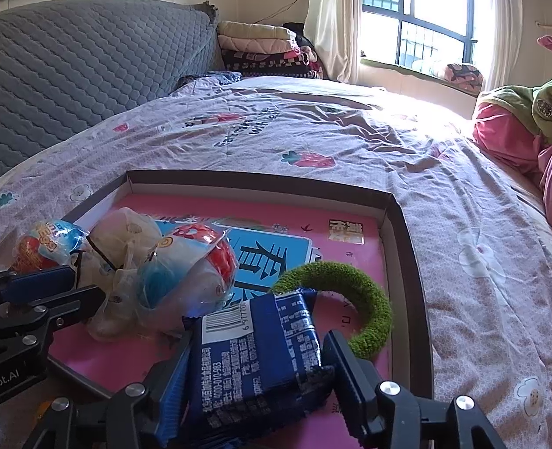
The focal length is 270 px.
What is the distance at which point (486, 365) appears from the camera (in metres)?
0.119

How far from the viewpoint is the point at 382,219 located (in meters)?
0.239

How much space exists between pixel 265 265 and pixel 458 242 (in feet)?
0.643

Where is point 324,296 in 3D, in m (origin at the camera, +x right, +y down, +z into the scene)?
(0.031, 0.045, 0.165)

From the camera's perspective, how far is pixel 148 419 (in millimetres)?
53

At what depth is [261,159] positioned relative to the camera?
0.368m

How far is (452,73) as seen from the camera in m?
1.916

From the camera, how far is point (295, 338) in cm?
8.7

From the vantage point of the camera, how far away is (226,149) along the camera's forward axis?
0.399 m

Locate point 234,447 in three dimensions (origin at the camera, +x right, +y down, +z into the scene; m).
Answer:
(-0.013, 0.074, 0.067)

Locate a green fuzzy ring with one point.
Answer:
[359,298]

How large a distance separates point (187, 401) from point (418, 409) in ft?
0.242

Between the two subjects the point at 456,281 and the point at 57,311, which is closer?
the point at 57,311

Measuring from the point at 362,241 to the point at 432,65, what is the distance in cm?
321.4

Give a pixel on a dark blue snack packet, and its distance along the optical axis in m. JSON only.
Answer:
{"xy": [254, 355], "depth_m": 0.084}

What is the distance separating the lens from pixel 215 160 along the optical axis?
1.221ft

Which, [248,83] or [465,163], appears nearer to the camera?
[465,163]

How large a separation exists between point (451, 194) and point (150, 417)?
394mm

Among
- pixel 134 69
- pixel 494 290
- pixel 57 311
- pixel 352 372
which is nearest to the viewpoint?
pixel 352 372
